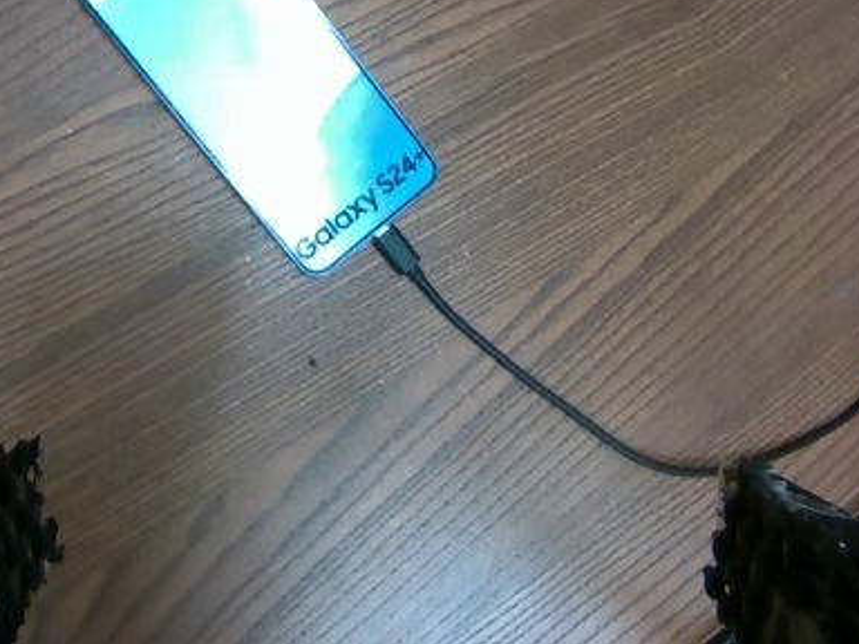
[request] Need depth of the phone located at (x=215, y=21) from the camera. A rough figure will do.
[reply] 30 centimeters
[request] How much should the hand move up or down, in its own frame, to line up with the phone located at (x=215, y=21)? A rough figure will do.
[reply] Up 2 centimeters
[request] Figure out whether the phone located at (x=215, y=21) lies left or right of the hand.
[reply] Left
